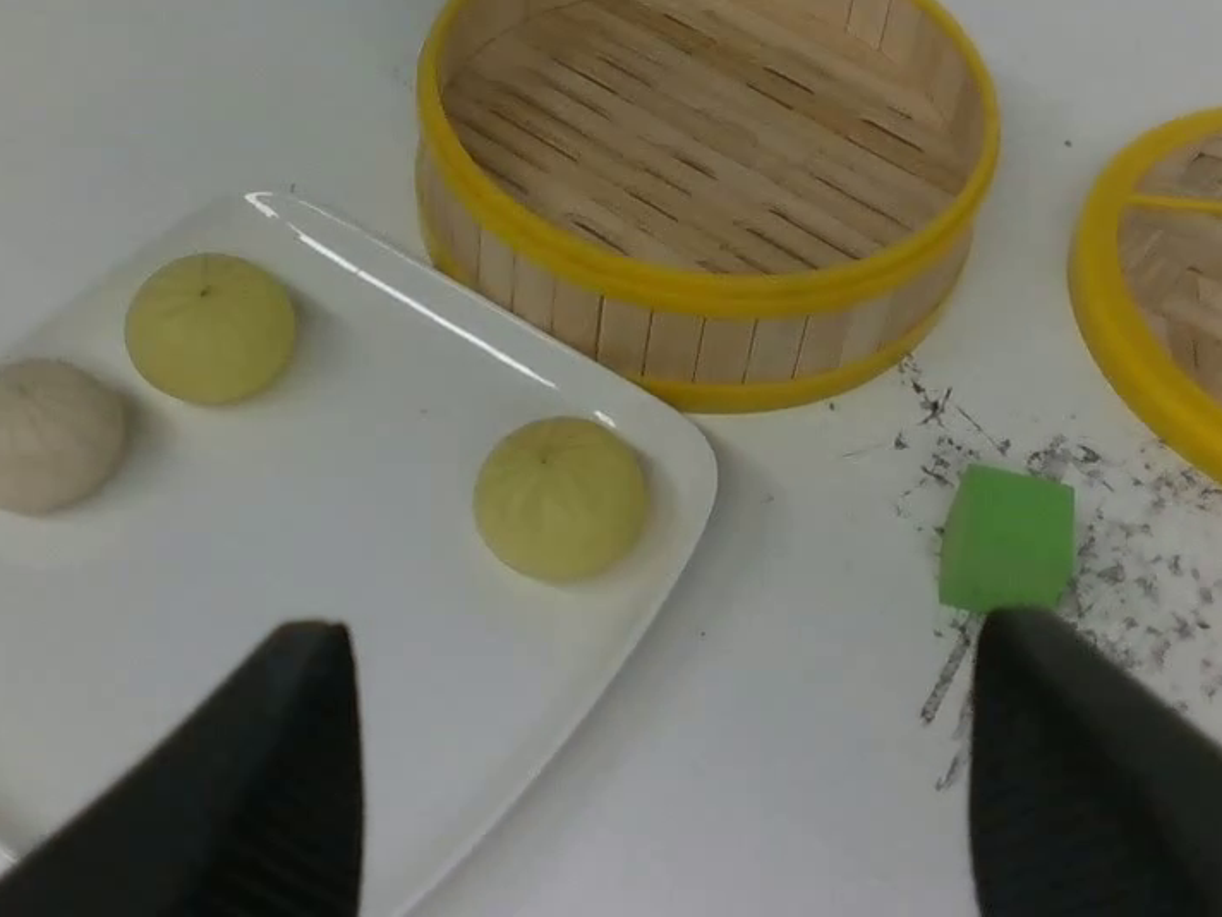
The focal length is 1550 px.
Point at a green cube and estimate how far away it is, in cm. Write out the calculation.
Pixel: (1006, 536)
Opposite edges: (944, 533), (1073, 552)
Apparent size = sqrt((1073 - 944)**2 + (552 - 533)**2) = 130 px
Real size ~ 4.0 cm
Depth = focal length * real size / apparent size = 1550 * 4.0 / 130 = 47.7 cm
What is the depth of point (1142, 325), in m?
0.579
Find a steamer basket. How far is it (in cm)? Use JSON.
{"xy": [709, 95], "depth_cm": 64.2}
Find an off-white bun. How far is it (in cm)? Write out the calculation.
Pixel: (38, 425)
Opposite edges: (23, 514), (54, 359)
Apparent size = sqrt((54 - 23)**2 + (514 - 359)**2) = 158 px
Real size ~ 5.1 cm
Depth = focal length * real size / apparent size = 1550 * 5.1 / 158 = 50.0 cm
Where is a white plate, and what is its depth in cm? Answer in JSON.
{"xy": [23, 639], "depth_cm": 48.2}
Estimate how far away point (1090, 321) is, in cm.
59.3
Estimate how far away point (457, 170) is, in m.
0.551
